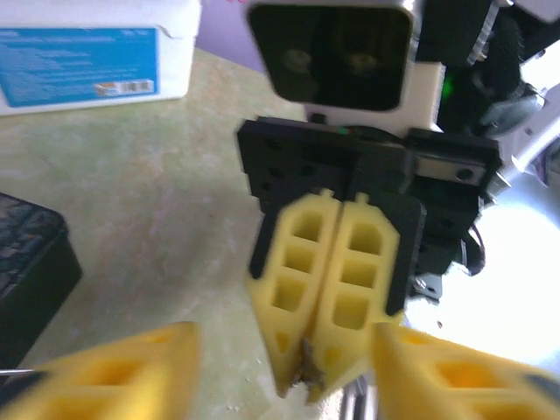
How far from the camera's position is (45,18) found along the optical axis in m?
0.360

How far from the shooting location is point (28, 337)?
276mm

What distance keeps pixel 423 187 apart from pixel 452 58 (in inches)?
2.36

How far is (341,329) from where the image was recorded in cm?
10.4

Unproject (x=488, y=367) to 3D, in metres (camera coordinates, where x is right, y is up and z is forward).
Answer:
(0.041, -0.031, 0.067)

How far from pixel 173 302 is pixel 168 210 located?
4.51 inches

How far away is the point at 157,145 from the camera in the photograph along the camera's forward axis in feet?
1.521

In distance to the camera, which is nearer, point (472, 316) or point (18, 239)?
point (18, 239)

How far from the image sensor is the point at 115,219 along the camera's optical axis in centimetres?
38.0

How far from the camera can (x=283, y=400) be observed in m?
0.307

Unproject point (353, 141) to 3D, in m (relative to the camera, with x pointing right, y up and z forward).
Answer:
(0.028, 0.026, 0.130)

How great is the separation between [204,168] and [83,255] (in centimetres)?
18.0

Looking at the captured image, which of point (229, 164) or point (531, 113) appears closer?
point (531, 113)

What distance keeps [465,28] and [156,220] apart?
36.2cm

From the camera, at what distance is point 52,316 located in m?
0.302

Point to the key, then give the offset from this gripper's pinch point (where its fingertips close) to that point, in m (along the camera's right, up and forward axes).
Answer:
[308, 367], offset (0.007, -0.018, 0.008)

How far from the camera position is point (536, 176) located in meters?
0.645

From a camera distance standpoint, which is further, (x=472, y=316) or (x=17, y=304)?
(x=472, y=316)
